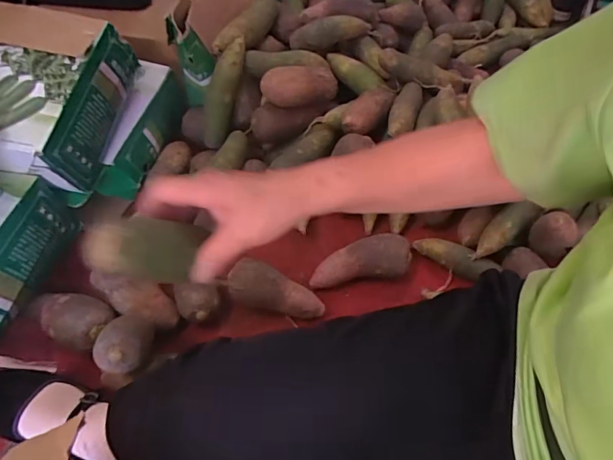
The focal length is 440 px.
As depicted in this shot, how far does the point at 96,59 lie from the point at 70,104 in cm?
10.2

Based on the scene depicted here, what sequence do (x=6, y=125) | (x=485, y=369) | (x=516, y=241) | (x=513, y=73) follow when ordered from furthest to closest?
(x=516, y=241), (x=6, y=125), (x=485, y=369), (x=513, y=73)

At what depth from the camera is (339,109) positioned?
35.06 inches

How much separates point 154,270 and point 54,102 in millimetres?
517

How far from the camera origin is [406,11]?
1095 mm

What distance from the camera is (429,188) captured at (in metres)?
0.37

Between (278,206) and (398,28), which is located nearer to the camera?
(278,206)

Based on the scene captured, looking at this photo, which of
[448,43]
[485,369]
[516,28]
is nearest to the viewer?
[485,369]

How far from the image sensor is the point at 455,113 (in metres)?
0.80

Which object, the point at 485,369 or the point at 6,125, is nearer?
the point at 485,369

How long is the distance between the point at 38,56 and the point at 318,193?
652 millimetres

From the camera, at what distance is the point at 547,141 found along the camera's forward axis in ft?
0.99

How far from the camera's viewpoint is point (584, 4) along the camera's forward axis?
124.5 cm

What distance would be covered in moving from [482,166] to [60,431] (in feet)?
1.33

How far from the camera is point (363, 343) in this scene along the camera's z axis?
36.2cm

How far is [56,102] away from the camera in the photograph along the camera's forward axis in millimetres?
713

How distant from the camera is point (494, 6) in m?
1.28

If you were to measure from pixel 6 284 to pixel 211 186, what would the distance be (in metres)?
0.51

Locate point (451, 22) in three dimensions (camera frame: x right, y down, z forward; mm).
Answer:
(399, -570, 1180)

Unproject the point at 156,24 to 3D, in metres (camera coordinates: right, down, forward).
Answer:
(-0.364, -0.502, 1.100)

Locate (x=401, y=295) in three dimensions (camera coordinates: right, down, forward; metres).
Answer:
(0.174, 0.120, 0.791)

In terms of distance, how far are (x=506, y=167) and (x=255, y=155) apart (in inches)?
28.47

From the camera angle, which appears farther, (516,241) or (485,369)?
(516,241)
